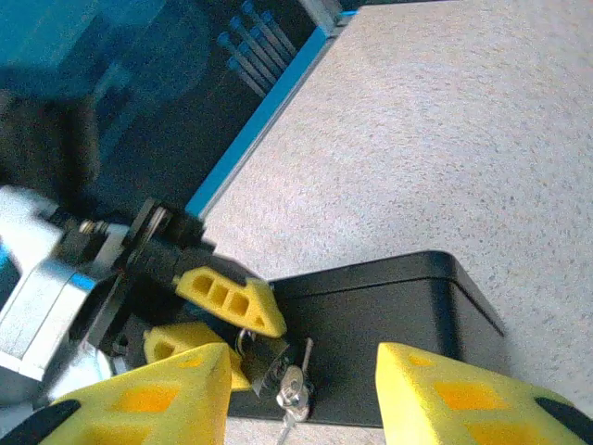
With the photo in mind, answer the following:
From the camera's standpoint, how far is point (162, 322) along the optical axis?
0.211 m

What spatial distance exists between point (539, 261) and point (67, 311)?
35.1 centimetres

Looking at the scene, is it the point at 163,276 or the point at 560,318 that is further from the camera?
the point at 560,318

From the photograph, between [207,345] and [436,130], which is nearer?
[207,345]

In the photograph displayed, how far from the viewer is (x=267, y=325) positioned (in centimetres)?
20.2

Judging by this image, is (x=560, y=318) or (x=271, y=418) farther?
(x=560, y=318)

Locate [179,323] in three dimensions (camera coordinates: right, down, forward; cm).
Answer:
(-7.3, 5.9, 22.2)

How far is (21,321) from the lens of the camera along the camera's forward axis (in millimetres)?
140

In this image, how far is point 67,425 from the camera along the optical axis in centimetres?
5.8

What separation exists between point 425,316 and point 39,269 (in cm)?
17.2

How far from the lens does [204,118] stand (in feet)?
2.272

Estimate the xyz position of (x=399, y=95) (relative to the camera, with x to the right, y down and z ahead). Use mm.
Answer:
(144, -183, 509)

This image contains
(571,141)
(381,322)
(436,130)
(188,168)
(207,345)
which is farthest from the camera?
(188,168)

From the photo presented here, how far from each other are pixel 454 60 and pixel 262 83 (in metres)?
0.386

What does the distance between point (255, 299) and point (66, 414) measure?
14.2 centimetres

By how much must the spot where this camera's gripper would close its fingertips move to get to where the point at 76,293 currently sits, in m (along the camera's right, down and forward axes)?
(-0.089, -0.008, 0.050)

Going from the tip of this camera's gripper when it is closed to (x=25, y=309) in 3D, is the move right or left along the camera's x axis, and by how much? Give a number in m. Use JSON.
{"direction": "left", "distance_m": 0.108}

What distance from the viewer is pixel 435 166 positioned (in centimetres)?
42.3

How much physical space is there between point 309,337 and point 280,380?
0.097ft

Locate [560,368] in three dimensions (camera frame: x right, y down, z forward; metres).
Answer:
(0.202, 0.110, 0.277)

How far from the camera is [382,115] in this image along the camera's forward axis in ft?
1.682

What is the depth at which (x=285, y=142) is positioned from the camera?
2.035 feet

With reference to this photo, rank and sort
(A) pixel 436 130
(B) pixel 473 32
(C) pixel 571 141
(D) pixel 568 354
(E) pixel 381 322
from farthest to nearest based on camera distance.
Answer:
(B) pixel 473 32 → (A) pixel 436 130 → (C) pixel 571 141 → (D) pixel 568 354 → (E) pixel 381 322

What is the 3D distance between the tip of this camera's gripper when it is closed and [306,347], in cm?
11.8

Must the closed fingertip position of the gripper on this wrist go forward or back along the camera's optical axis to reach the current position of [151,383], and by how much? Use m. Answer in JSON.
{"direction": "back", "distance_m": 0.021}

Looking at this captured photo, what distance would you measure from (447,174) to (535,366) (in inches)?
8.29

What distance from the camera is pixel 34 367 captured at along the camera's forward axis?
141mm
